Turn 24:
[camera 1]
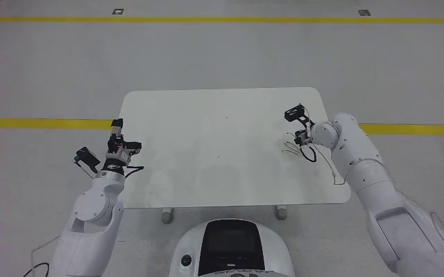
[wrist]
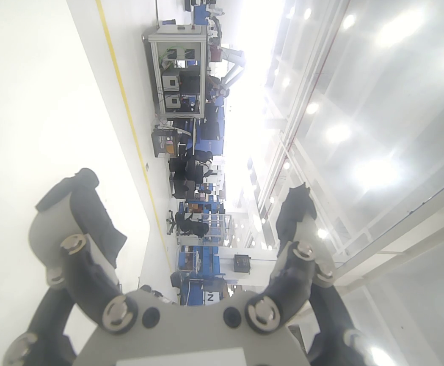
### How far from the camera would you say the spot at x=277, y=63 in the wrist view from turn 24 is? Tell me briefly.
Roughly 7.70 meters from the viewpoint.

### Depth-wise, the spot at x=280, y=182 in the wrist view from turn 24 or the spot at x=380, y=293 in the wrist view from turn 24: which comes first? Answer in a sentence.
It looks like the spot at x=380, y=293 in the wrist view from turn 24 is nearer.

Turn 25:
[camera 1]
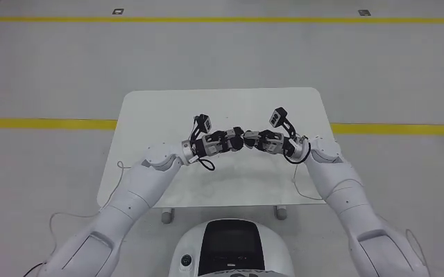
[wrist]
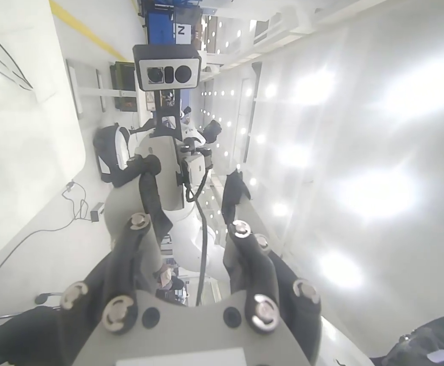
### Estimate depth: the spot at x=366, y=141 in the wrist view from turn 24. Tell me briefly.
About 5.52 meters from the camera.

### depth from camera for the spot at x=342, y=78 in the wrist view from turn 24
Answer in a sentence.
The depth is 6.05 meters.

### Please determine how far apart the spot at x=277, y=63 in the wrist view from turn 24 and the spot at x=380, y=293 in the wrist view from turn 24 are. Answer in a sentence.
It's about 7.99 meters.

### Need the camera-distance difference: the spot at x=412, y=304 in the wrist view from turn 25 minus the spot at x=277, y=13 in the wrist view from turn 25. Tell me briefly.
Looks like -1.49 meters.

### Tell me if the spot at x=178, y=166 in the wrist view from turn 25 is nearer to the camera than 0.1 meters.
no

